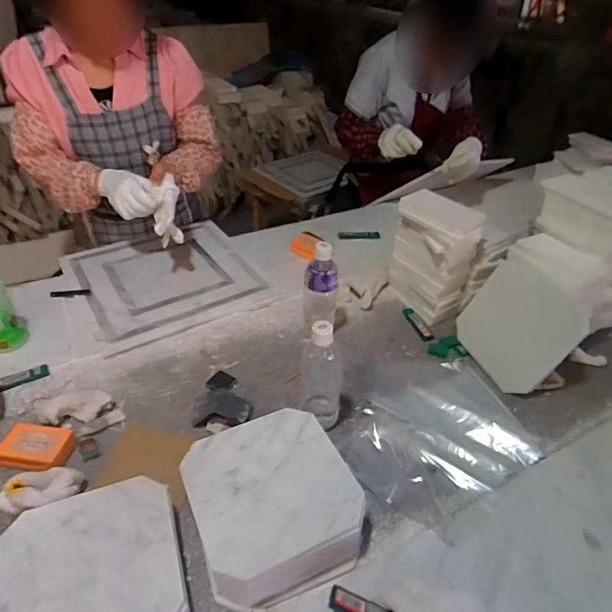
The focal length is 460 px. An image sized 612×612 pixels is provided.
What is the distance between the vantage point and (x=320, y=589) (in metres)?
0.558

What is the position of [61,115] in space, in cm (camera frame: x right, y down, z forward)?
(-55.9, -43.4, 104.0)

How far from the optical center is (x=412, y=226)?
0.938 metres

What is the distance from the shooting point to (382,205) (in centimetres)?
137.7

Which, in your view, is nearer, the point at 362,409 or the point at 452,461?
the point at 452,461

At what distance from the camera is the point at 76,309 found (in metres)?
0.977

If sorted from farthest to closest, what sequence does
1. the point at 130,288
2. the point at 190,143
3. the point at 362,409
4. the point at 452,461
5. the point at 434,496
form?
the point at 190,143, the point at 130,288, the point at 362,409, the point at 452,461, the point at 434,496

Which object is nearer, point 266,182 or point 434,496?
point 434,496

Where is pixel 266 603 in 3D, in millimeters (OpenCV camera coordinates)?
(-48, 358, 549)

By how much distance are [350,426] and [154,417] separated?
32.7cm

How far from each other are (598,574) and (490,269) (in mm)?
541

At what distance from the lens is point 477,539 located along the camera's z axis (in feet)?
2.018

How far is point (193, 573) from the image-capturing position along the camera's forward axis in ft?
1.897

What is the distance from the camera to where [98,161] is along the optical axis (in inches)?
42.64

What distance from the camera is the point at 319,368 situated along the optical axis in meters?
0.685

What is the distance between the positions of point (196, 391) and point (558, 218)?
75.0 cm

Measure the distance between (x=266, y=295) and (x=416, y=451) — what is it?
489 mm

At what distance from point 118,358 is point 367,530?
540mm

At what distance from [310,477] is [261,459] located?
0.232 ft

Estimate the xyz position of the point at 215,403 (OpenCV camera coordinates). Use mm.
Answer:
(-150, 160, 752)

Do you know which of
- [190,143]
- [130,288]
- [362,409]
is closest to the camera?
[362,409]

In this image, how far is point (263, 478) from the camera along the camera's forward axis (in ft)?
1.940

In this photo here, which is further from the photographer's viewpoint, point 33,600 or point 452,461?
point 452,461
